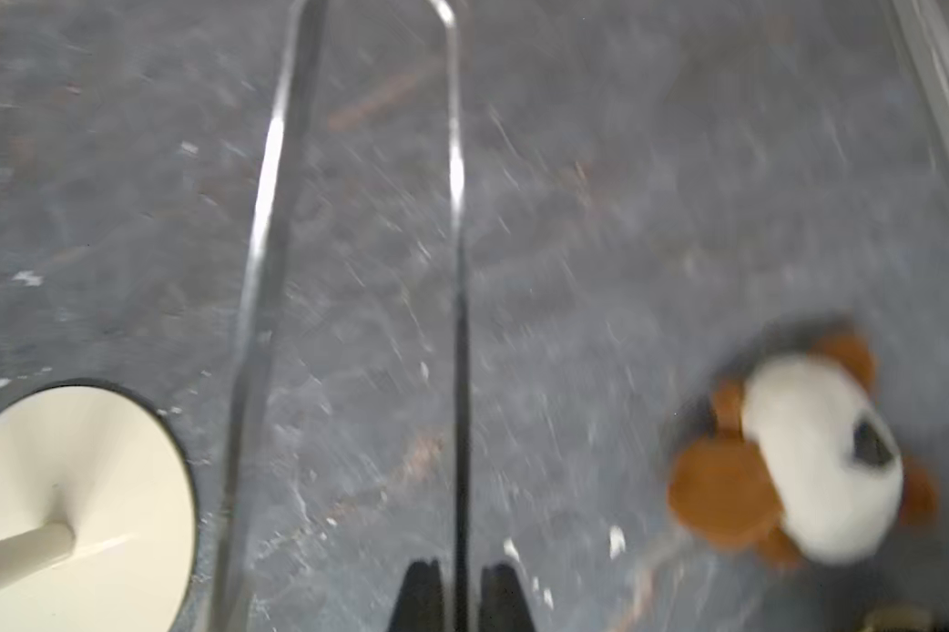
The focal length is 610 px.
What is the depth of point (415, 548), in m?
0.287
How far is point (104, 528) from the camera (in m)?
0.299
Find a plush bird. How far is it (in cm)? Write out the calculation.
Pixel: (798, 482)
Edge pixels: (681, 523), (885, 426)
Apparent span = sqrt((885 - 681)^2 + (523 - 426)^2) = 226 px
Real span: about 9.1 cm
Depth = focal length * real span / apparent span = 610 * 9.1 / 226 = 24.6 cm
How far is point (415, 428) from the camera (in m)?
0.299
